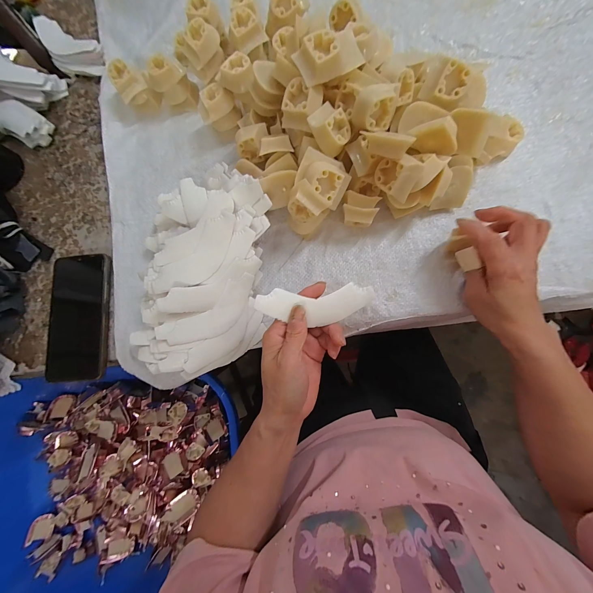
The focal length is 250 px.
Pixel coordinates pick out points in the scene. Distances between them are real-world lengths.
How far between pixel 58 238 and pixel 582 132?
0.689m

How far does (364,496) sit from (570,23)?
0.607 metres

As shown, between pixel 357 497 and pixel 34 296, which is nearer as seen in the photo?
pixel 357 497

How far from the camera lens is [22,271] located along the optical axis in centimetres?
35.2

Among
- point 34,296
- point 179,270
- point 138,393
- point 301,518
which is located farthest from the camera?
point 138,393

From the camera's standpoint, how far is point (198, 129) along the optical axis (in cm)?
35.5

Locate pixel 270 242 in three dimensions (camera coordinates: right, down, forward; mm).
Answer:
(-33, -70, 329)

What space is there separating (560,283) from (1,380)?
0.699 m

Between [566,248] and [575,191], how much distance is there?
71mm

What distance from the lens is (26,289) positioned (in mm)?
354

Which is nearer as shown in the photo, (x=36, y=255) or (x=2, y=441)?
(x=36, y=255)

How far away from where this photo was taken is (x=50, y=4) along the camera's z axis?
16.07 inches

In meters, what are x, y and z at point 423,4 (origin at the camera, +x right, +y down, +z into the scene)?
(0.171, -0.393, 0.340)

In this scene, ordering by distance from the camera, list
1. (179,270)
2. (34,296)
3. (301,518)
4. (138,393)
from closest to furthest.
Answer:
(301,518) < (179,270) < (34,296) < (138,393)

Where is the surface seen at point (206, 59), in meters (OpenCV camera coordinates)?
(-0.112, -0.294, 0.314)

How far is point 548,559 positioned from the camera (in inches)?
6.84

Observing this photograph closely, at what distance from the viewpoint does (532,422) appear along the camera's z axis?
262 mm

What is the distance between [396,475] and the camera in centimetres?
24.9

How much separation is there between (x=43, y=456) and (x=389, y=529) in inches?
29.31

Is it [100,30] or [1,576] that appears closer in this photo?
[100,30]

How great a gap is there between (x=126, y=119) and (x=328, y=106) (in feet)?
0.979

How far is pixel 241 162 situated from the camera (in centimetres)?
29.8

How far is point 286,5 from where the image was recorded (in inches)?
11.98
